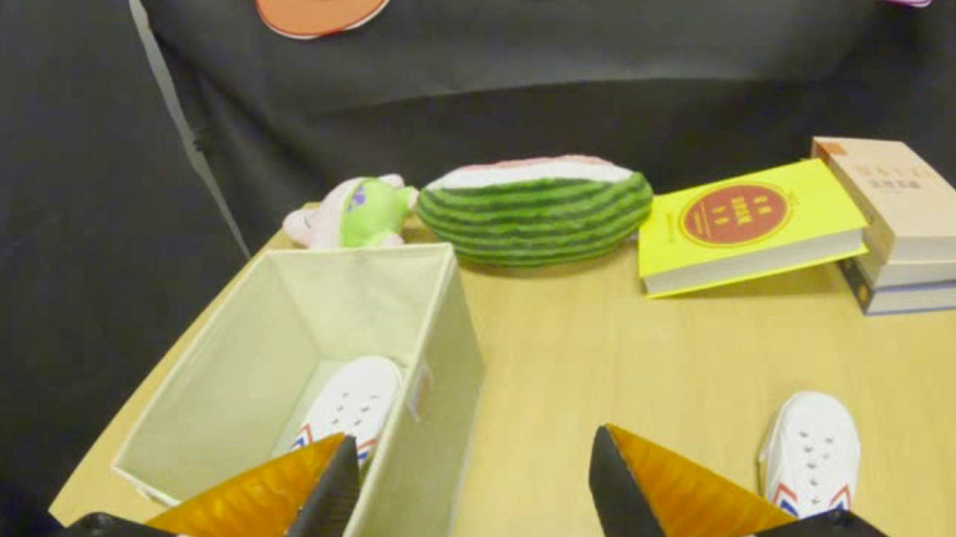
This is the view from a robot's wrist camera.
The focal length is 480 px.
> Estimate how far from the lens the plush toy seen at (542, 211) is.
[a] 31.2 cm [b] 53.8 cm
b
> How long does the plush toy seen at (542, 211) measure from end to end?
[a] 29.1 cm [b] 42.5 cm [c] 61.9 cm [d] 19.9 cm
a
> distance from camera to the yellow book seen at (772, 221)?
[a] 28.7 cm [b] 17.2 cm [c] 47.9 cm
c
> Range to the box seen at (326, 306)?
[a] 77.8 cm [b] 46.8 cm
b
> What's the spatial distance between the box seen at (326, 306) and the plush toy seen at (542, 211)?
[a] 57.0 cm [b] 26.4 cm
b
